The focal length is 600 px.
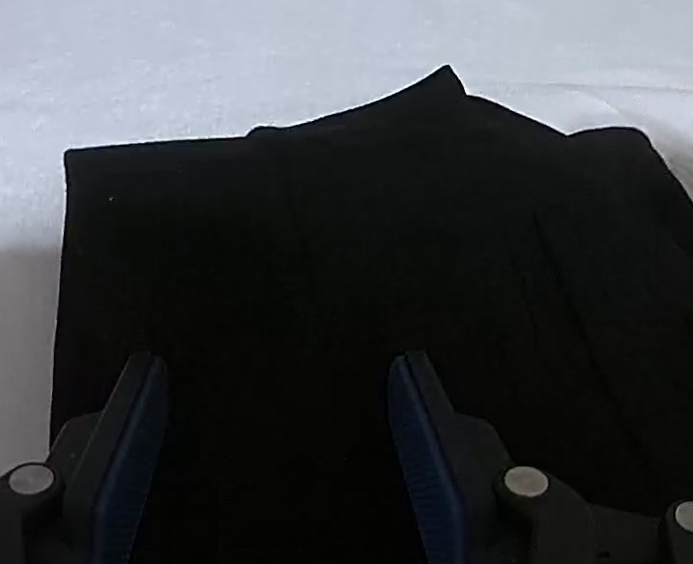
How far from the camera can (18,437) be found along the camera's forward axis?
134 millimetres

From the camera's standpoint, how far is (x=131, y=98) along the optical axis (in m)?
0.226

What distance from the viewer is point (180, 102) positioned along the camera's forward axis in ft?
0.742

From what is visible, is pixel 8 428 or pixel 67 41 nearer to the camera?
pixel 8 428

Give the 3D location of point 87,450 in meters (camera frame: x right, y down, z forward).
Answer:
(-0.039, 0.027, 0.084)

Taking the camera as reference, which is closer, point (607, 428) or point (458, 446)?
point (458, 446)

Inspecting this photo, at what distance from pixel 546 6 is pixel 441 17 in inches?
3.29

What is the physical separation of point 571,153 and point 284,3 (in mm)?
177

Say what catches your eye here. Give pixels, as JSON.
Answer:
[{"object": "black pants", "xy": [363, 281]}]

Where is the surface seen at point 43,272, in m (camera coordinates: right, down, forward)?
(-0.093, -0.001, 0.168)

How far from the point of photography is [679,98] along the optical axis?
0.275m

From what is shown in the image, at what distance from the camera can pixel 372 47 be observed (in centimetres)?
26.6

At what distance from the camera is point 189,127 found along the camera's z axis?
0.710 ft

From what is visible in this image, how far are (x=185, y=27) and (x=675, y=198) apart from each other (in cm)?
23.4

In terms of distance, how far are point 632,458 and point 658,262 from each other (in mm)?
66

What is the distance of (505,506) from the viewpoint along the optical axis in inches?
2.95

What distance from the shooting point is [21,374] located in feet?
0.478
